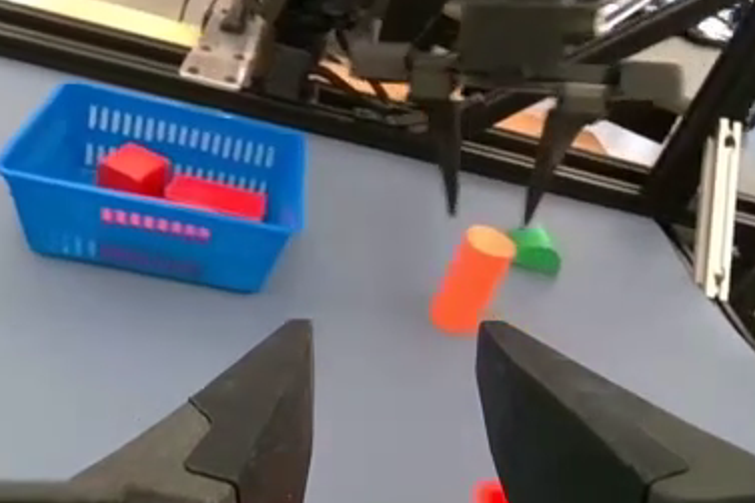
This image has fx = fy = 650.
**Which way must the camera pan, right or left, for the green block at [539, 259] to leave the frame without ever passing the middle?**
Left

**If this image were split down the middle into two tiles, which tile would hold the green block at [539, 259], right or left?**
Right

